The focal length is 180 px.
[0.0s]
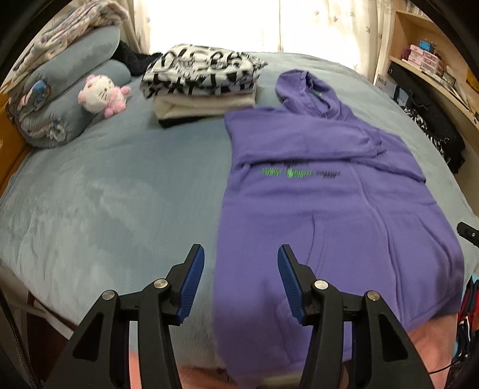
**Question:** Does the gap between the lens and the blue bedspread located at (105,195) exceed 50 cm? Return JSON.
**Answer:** {"value": false}

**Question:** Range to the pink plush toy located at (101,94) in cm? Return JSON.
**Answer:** {"value_cm": 44.3}

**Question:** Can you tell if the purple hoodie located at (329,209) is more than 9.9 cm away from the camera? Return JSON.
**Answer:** {"value": true}

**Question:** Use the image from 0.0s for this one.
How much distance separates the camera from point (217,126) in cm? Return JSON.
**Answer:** {"value_cm": 39.8}

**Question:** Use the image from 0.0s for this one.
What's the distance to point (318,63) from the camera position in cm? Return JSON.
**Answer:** {"value_cm": 81.9}

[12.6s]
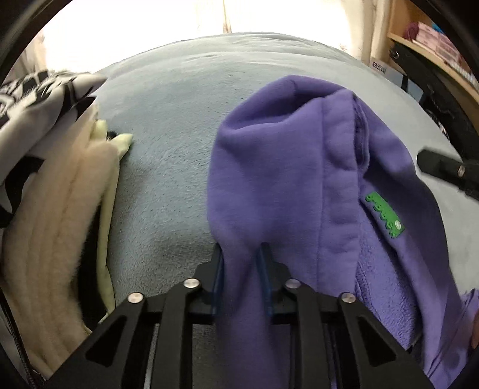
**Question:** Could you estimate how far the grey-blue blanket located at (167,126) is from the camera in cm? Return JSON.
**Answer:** {"value_cm": 17.8}

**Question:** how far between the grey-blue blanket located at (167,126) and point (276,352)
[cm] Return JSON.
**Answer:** {"value_cm": 21.5}

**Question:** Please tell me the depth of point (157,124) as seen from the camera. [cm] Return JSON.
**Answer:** {"value_cm": 18.0}

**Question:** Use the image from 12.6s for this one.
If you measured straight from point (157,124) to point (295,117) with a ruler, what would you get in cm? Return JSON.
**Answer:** {"value_cm": 15.2}

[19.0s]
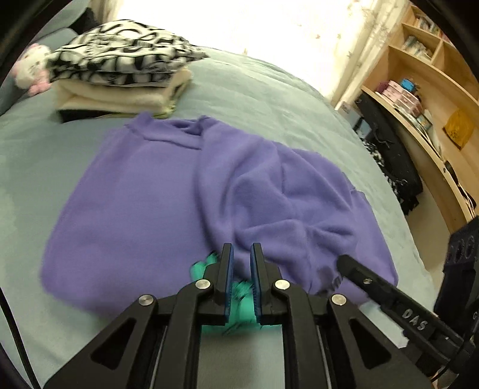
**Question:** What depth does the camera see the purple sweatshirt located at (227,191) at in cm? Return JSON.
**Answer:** {"value_cm": 20.4}

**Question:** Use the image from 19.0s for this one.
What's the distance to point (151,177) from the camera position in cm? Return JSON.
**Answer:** {"value_cm": 21.3}

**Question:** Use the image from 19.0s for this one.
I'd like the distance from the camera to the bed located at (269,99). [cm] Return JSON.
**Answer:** {"value_cm": 53.1}

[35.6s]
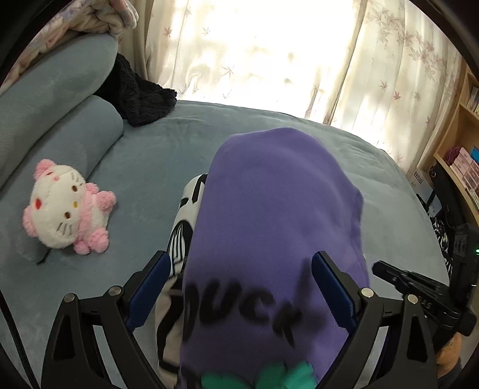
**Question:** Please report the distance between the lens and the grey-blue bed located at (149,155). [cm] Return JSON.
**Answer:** {"value_cm": 54.2}

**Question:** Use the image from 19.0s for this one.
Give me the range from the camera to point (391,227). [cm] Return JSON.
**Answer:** {"value_cm": 36.9}

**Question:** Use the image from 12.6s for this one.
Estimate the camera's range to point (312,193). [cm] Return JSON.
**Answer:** {"value_cm": 9.5}

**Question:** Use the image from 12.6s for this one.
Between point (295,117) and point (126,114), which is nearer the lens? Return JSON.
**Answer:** {"value": "point (295,117)"}

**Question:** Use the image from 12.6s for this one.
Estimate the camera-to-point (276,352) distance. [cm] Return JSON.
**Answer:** {"value_cm": 7.1}

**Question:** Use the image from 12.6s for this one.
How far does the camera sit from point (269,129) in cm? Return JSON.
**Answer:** {"value_cm": 10.2}

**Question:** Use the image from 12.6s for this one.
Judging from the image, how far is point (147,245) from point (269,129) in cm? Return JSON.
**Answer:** {"value_cm": 11.3}

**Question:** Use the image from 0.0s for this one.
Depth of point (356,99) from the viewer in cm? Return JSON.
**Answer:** {"value_cm": 53.8}

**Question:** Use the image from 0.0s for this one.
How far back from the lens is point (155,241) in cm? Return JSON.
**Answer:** {"value_cm": 23.4}

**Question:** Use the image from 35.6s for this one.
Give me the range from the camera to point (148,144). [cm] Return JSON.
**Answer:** {"value_cm": 58.1}

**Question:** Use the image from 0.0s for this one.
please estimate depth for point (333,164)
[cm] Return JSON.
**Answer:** {"value_cm": 31.1}

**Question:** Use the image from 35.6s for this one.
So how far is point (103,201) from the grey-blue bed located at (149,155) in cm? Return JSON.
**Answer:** {"value_cm": 24.9}

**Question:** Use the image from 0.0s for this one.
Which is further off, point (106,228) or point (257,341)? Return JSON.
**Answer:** {"value": "point (106,228)"}

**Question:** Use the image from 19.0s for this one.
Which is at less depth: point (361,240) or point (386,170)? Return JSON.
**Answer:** {"value": "point (361,240)"}

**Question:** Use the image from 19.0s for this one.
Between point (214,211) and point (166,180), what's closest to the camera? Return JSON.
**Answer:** {"value": "point (214,211)"}

